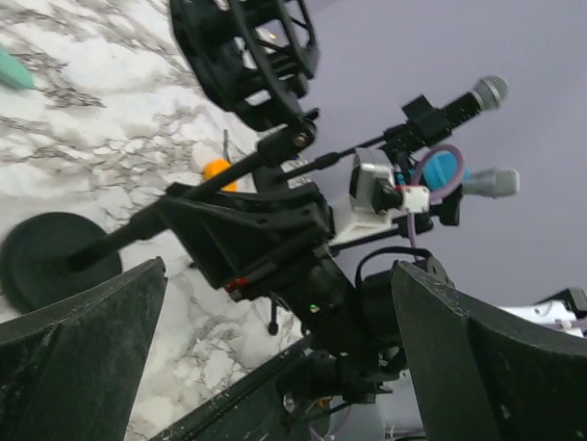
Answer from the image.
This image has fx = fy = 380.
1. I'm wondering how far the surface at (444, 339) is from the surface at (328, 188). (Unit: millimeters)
861 mm
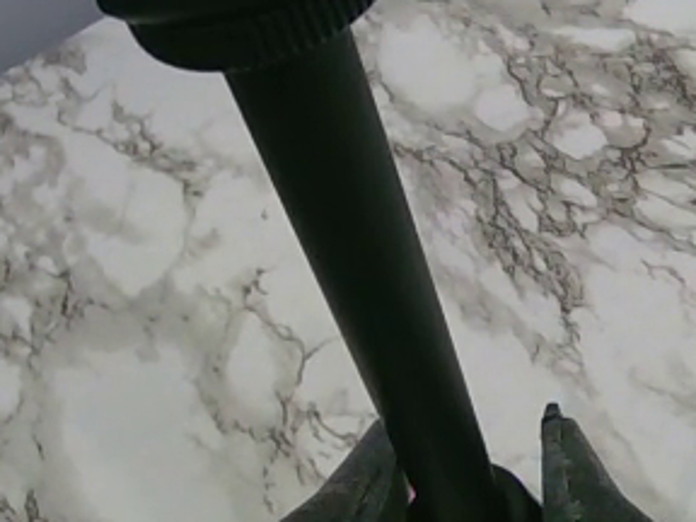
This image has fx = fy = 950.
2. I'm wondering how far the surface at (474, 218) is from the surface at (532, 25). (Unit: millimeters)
131 mm
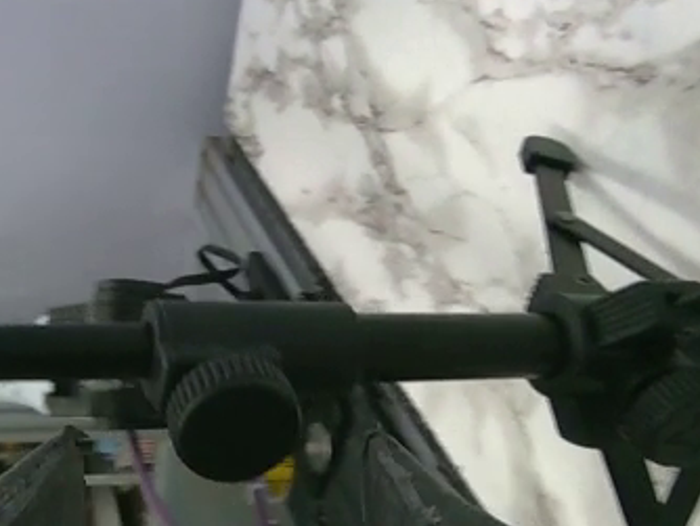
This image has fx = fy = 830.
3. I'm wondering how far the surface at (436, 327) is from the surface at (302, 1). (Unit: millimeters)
409 mm
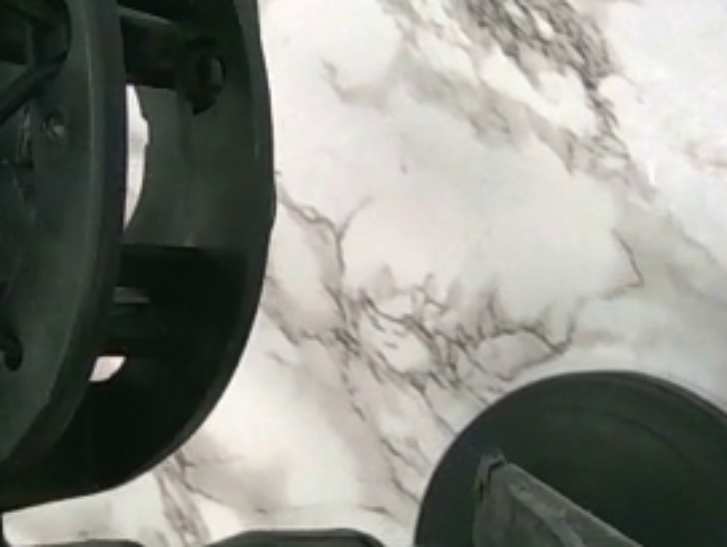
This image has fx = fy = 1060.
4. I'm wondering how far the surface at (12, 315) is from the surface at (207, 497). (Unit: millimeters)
288 mm
